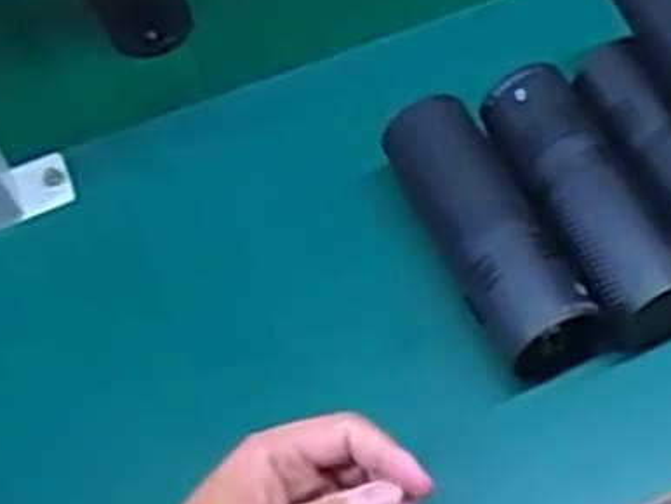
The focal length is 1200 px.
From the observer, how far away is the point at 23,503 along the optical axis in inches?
29.11

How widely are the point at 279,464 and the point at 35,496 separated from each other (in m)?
0.243

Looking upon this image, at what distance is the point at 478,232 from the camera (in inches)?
24.05

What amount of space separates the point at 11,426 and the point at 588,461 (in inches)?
13.70

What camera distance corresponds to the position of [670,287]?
595 mm

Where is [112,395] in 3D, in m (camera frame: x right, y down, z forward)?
(-0.132, 0.086, 0.749)

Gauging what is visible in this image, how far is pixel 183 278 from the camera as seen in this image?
29.68 inches

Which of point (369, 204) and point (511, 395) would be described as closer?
point (511, 395)

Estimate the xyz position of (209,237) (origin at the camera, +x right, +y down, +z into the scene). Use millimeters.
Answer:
(-75, -9, 749)

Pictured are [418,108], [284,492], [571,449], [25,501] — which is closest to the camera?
[284,492]

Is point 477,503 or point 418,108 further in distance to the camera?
point 418,108

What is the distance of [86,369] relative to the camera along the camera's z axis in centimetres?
74.9

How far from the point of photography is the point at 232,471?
557 millimetres

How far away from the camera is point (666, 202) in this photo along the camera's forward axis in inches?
24.28

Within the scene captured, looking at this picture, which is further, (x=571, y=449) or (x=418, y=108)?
(x=418, y=108)

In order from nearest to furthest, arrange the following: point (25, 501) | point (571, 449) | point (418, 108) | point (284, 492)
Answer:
point (284, 492) → point (571, 449) → point (418, 108) → point (25, 501)

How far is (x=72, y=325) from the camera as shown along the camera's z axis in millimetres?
748

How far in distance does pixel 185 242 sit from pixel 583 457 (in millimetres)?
283

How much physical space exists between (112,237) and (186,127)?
7.9cm

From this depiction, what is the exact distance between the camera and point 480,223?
61.4 centimetres

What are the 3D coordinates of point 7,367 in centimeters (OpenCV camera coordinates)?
(-19.2, 6.8, 74.7)

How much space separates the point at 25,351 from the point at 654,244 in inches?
14.88

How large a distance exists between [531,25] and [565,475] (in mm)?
293
